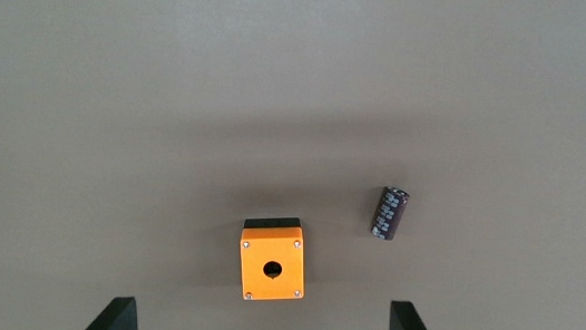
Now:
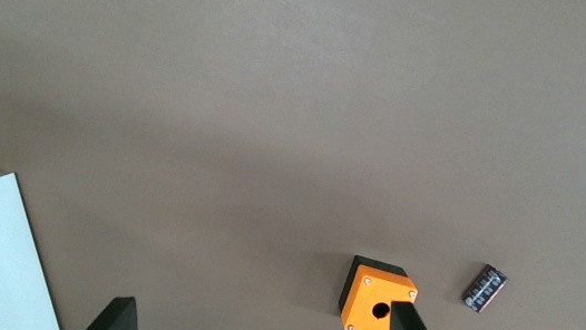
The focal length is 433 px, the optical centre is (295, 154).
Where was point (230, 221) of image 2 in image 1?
[107, 224]
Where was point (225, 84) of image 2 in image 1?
[44, 90]
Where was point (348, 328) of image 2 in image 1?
[246, 296]
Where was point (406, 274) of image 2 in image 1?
[299, 224]
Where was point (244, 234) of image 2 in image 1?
[126, 233]
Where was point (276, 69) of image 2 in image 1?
[88, 58]
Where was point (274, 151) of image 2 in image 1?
[120, 141]
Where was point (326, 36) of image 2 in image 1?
[123, 6]
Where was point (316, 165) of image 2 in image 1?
[168, 142]
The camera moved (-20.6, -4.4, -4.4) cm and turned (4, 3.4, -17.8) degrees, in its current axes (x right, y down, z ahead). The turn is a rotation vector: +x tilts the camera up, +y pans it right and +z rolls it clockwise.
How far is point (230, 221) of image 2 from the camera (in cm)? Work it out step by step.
Match in image 1: (107, 224)
Lens distortion: small
Without the rotation = (107, 224) rotated by (-4, -3.4, 17.8) degrees = (56, 190)
Shift in x = 56 - 230 = -174 px
Pixels from centre = 56 - 295 = -239 px
Depth = (focal length · move right - pixels from centre · move ahead) / shift = (433 · (-20.6) - (-239) · (-4.4)) / (-174) = (-8919.8 - 1051.6) / (-174) = -9971.4 / (-174) = 57.3 cm
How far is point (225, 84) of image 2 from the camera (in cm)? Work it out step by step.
Match in image 1: (44, 90)
Lens distortion: small
Without the rotation = (44, 90) rotated by (-4, -3.4, 17.8) degrees = (41, 40)
Shift in x = 41 - 225 = -184 px
Pixels from centre = 41 - 295 = -254 px
Depth = (focal length · move right - pixels from centre · move ahead) / shift = (433 · (-20.6) - (-254) · (-4.4)) / (-184) = (-8919.8 - 1117.6) / (-184) = -10037.4 / (-184) = 54.6 cm
